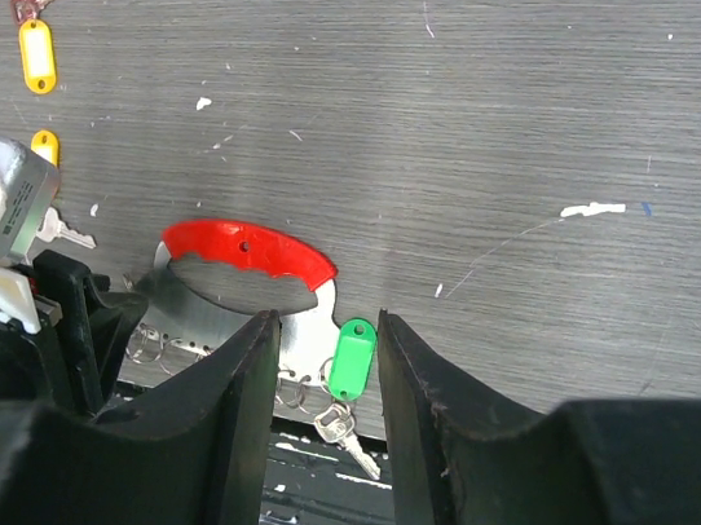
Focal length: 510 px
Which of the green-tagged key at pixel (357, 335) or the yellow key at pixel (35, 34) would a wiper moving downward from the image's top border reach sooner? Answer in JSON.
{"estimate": "the yellow key"}
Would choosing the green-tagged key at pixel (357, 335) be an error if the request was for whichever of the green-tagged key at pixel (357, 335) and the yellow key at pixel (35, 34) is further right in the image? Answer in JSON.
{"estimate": "no"}
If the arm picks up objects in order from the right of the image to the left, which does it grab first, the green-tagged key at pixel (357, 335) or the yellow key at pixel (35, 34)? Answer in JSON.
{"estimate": "the green-tagged key"}
